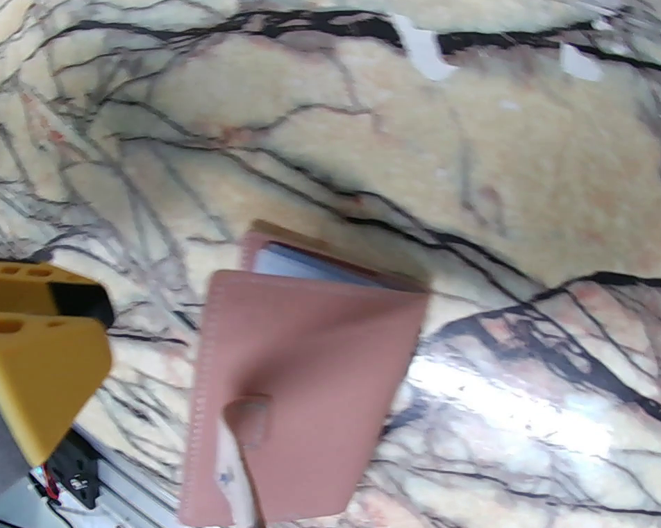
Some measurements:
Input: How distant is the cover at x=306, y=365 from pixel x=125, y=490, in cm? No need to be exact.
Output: Approx. 23 centimeters.
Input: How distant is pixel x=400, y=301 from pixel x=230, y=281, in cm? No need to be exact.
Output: Approx. 6 centimeters.
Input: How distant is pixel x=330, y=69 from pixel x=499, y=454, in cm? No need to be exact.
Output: Approx. 16 centimeters.
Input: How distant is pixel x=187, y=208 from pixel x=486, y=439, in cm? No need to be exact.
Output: Approx. 16 centimeters.
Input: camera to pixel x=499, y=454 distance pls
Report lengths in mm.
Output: Approx. 164 millimeters.
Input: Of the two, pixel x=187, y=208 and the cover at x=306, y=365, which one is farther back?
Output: Pixel x=187, y=208.
